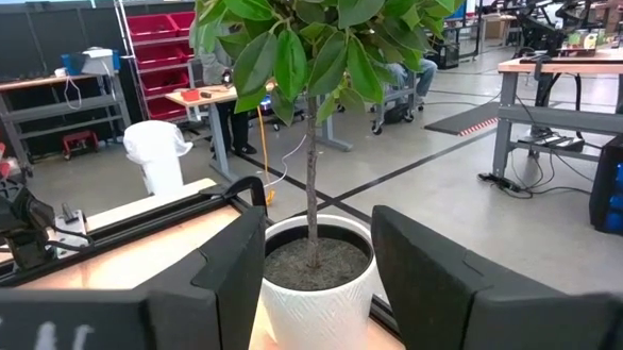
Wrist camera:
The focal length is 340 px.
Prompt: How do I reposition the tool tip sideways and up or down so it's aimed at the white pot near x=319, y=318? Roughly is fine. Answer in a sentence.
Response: Shift it 2 cm to the right and 18 cm down.

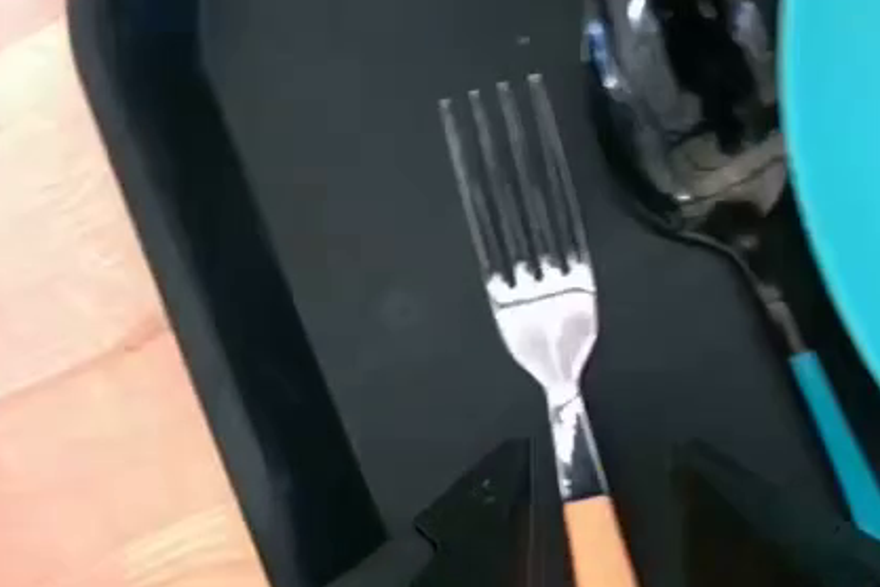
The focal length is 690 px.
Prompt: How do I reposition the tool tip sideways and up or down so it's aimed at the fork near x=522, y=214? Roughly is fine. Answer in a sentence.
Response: Shift it 1 cm to the left and 3 cm up.

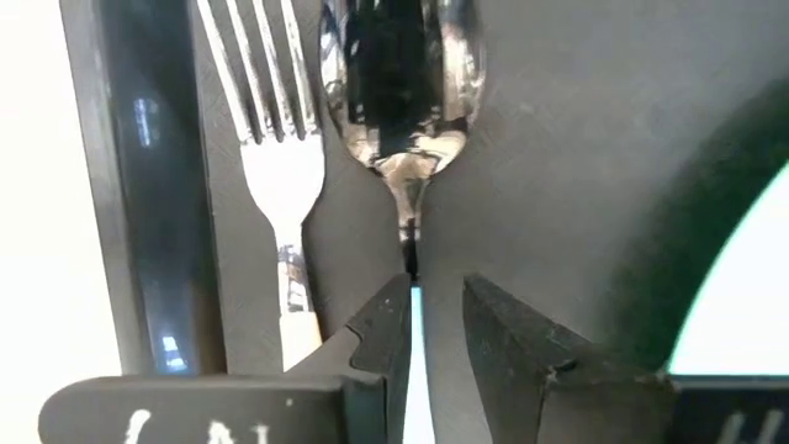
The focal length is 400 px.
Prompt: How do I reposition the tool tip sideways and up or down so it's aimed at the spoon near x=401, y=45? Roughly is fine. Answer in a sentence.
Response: Shift it 1 cm to the left and 6 cm up.

